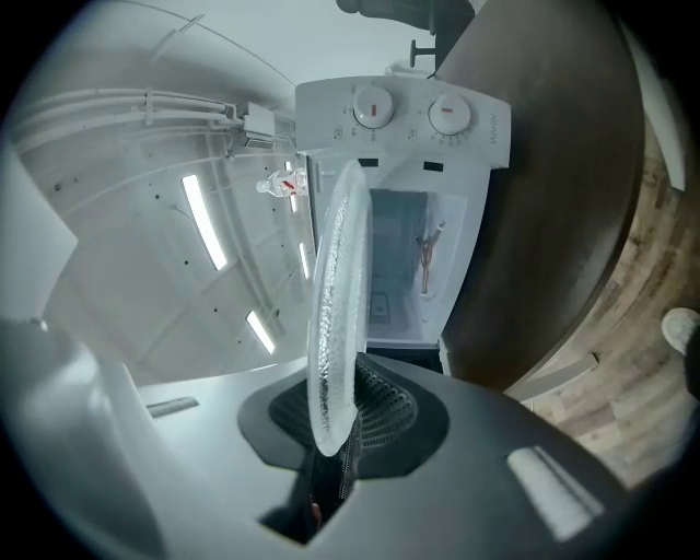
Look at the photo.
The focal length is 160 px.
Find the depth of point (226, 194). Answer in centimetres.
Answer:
approximately 243.2 cm
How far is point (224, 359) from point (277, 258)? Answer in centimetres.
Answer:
approximately 289.9 cm
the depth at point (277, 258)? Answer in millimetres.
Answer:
approximately 4516 mm
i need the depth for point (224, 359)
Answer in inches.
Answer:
approximately 106.8 in
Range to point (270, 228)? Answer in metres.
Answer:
approximately 4.045 m
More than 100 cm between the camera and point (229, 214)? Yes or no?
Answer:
yes
